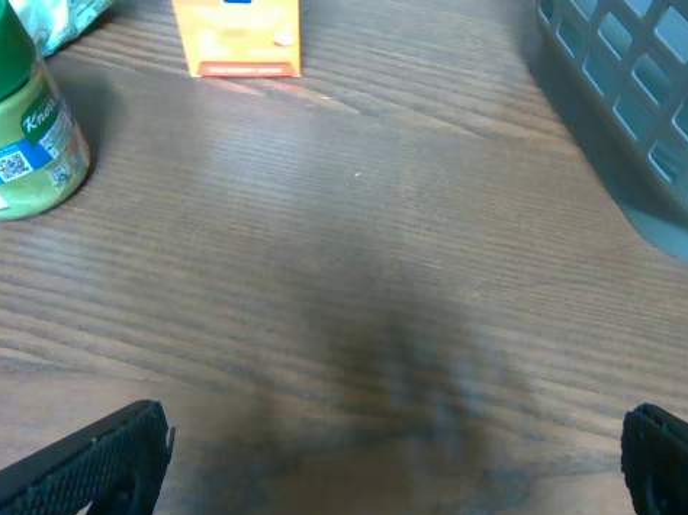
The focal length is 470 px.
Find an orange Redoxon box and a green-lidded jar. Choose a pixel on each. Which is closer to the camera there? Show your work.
Orange Redoxon box: at (240, 34), depth ≈ 27.0 cm
Green-lidded jar: at (7, 158), depth ≈ 19.2 cm
Depths: 19.2 < 27.0
Closer: green-lidded jar
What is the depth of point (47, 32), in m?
0.27
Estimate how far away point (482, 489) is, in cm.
18.3
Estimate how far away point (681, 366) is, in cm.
22.6
